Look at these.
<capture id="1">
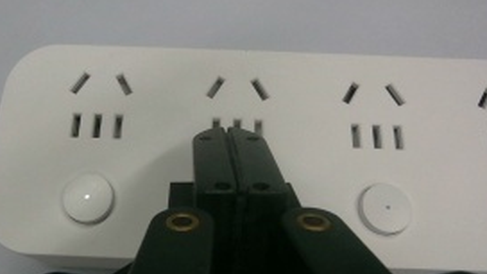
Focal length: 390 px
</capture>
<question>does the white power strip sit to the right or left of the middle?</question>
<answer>right</answer>
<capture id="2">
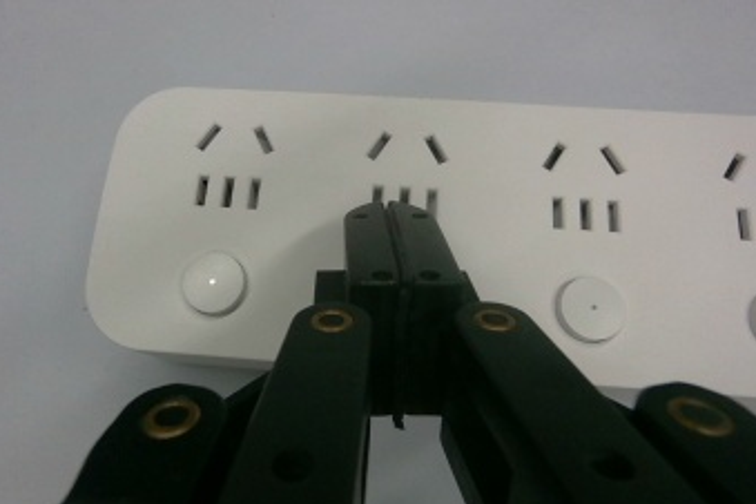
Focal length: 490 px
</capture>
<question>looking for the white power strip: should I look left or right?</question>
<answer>right</answer>
